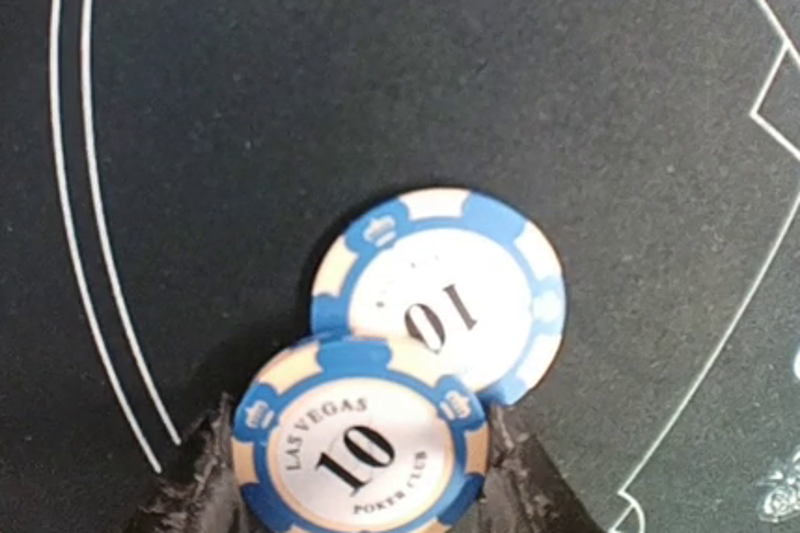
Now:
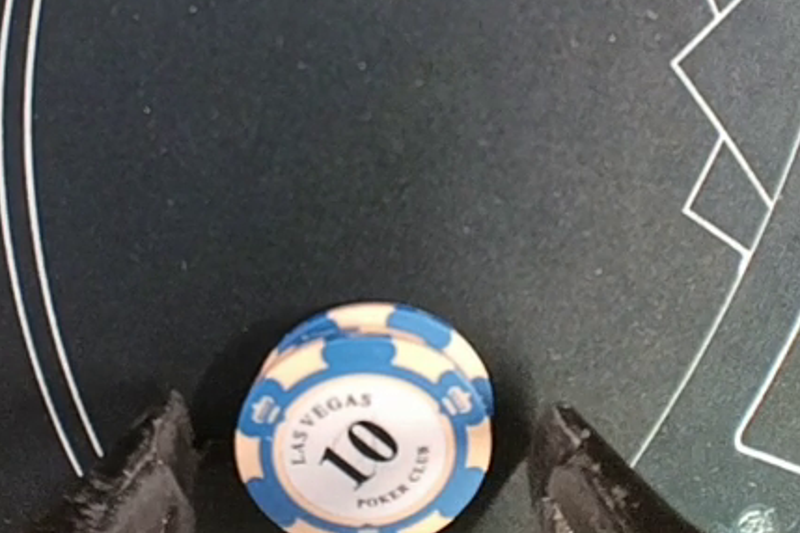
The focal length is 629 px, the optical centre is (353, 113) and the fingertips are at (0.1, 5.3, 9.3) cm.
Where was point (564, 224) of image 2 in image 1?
[637, 117]
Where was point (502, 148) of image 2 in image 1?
[578, 34]
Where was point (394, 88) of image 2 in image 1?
out of view
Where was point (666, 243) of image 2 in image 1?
[735, 145]
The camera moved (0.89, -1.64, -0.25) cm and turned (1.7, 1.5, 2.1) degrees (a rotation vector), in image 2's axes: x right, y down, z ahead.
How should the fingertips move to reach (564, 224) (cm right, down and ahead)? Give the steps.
Same point in image 1: (637, 117)
Lens distortion: significant, but it mostly cancels in the depth
With the camera's turn undone = (637, 117) rotated by (-1.7, -1.5, -2.1) degrees = (618, 126)
Parallax in y = 126 - 224 = -98 px
Pixels from centre = 126 - 113 = 13 px
Depth = (focal length * move down - pixels from centre * move ahead) / parallax = (629 * (-1.64) - 13 * (-0.25)) / (-98) = (-1031.56 - (-3.25)) / (-98) = -1028.31 / (-98) = 10.5 cm
Right of the camera ~ 3.7 cm
Down from the camera ~ 1.9 cm
Offset = (right, down, depth) - fingertips = (3.7, 1.9, 10.5) - (0.1, 5.3, 9.3) = (3.6, -3.4, 1.2) cm
Between the fingers? no
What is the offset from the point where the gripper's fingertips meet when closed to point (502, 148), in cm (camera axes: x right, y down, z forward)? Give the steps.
Same point in image 1: (578, 34)
Lens distortion: small
With the camera's turn undone = (578, 34) rotated by (-1.7, -1.5, -2.1) degrees = (556, 46)
Parallax in y = 46 - 148 = -102 px
Pixels from centre = 46 - 113 = -67 px
Depth = (focal length * move down - pixels from centre * move ahead) / parallax = (629 * (-1.64) - (-67) * (-0.25)) / (-102) = (-1031.56 - 16.75) / (-102) = -1048.31 / (-102) = 10.3 cm
Right of the camera = (x - centre x) * depth / focal length = (502 - 353) * 10.3 / 629 = 2.4 cm
Down from the camera = (y - centre y) * depth / focal length = (148 - 113) * 10.3 / 629 = 0.6 cm
Offset = (right, down, depth) - fingertips = (2.4, 0.6, 10.3) - (0.1, 5.3, 9.3) = (2.3, -4.7, 1.0) cm
Between the fingers? no
